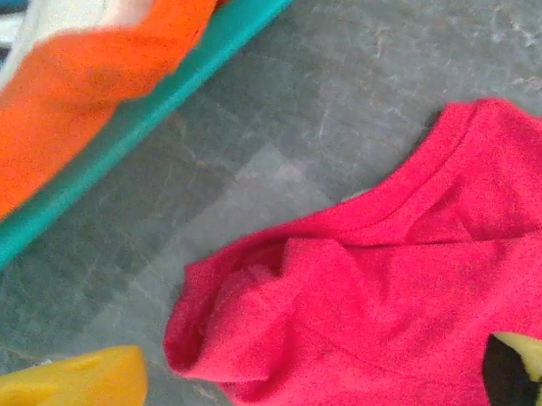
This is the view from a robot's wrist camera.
Q1. left or right for the red t-shirt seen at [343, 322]
[A] right [B] left
A1. A

Q2. left or right for the teal basket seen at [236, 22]
[A] left [B] right
A2. A

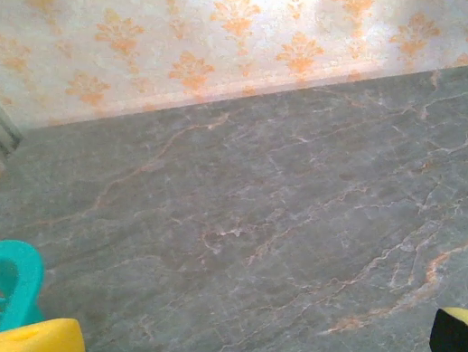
Q3. left or right for the teal basket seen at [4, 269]
[A] left [B] right
A3. A

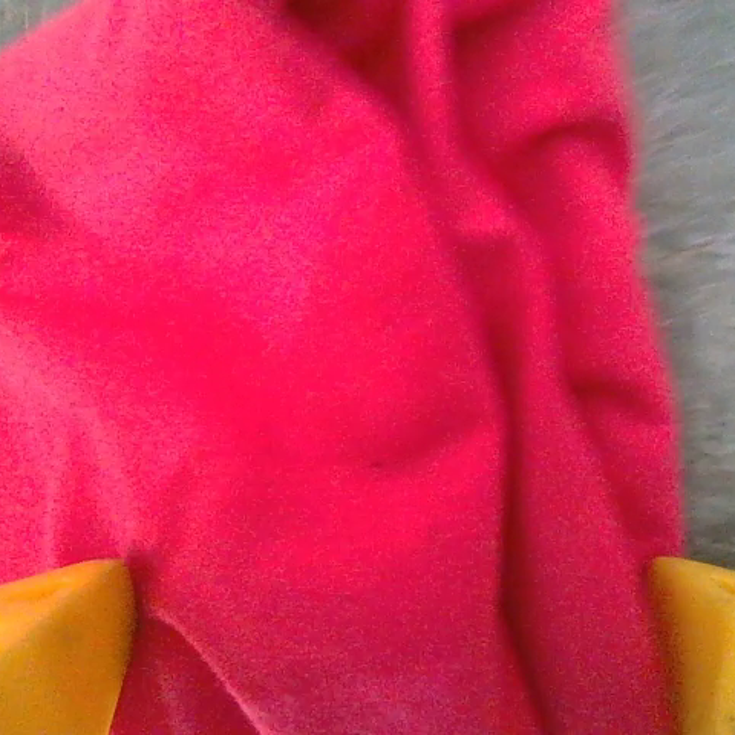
Q4. left or right for the red cloth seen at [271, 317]
[A] right [B] left
A4. B

